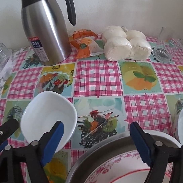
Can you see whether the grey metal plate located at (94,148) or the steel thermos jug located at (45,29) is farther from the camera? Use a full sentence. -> Between the grey metal plate located at (94,148) and the steel thermos jug located at (45,29), the object deeper in the scene is the steel thermos jug.
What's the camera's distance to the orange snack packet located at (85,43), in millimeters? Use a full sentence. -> The depth of the orange snack packet located at (85,43) is 292 millimeters.
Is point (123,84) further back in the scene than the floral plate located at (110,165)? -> Yep.
